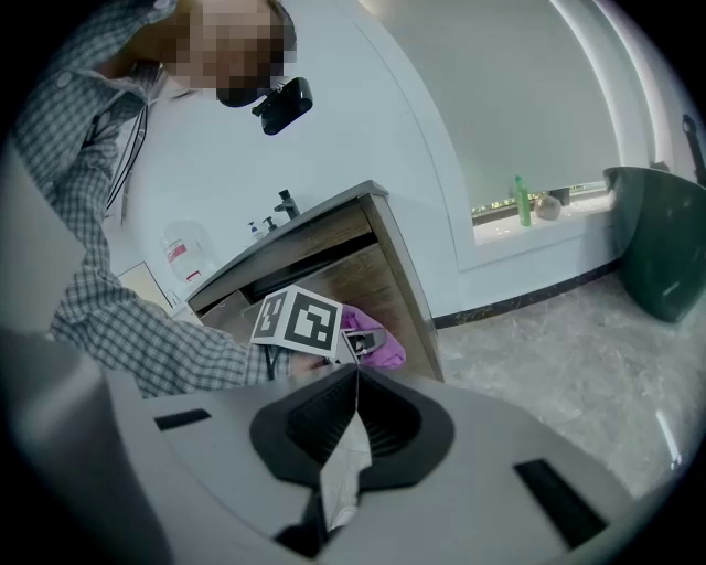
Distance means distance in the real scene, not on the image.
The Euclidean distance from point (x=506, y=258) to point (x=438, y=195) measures 47 centimeters.
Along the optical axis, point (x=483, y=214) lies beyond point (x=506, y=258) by 14 centimeters.
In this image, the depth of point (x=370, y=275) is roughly 29 centimeters.
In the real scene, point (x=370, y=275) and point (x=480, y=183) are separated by 85 centimeters, point to point.
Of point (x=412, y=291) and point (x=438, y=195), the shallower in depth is point (x=412, y=291).
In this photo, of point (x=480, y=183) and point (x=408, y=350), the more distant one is point (x=480, y=183).
